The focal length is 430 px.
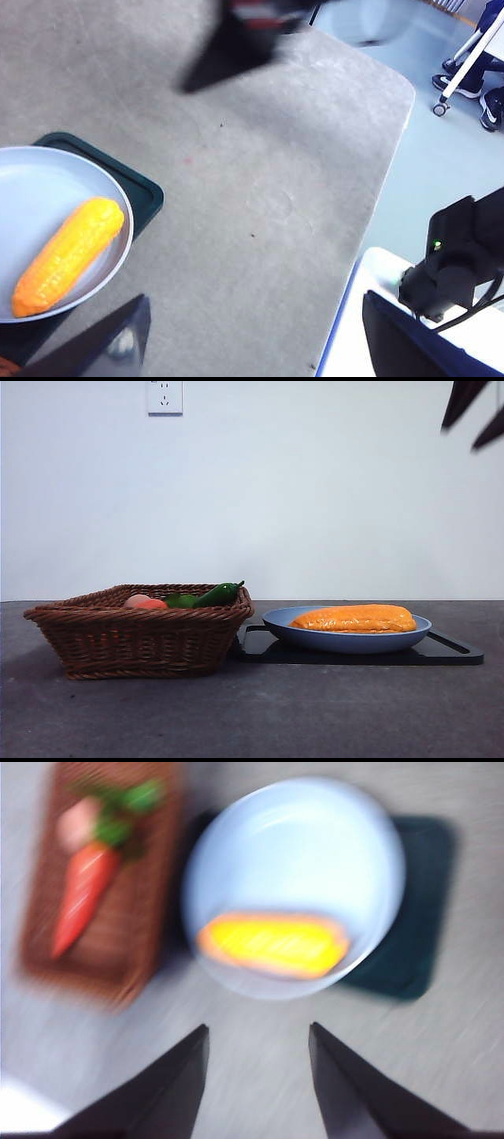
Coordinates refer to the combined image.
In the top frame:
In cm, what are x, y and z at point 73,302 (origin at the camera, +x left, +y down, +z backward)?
(16.2, 10.4, -39.0)

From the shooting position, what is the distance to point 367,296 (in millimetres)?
116

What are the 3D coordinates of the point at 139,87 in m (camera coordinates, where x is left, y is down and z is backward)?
(0.163, -0.146, -0.630)

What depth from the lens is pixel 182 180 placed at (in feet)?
1.803

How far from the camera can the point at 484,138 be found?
2.368 meters

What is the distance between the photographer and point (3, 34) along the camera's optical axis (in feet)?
2.025

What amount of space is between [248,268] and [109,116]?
28.0 cm

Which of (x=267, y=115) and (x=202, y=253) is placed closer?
(x=202, y=253)

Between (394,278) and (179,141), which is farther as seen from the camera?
(179,141)

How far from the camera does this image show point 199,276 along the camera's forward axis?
47.2cm

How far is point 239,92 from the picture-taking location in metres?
0.689

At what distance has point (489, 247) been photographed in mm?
411

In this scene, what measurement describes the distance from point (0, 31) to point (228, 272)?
0.477 metres

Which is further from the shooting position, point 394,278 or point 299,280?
point 394,278

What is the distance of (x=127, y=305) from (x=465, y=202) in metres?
0.433

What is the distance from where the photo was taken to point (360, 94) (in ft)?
2.585

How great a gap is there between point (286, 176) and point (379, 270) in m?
0.178
